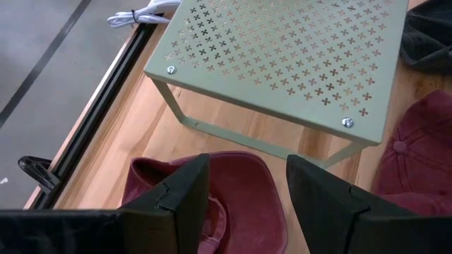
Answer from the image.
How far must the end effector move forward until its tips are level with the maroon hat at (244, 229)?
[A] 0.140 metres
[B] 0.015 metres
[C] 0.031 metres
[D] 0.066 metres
A
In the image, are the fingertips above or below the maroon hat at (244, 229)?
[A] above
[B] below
A
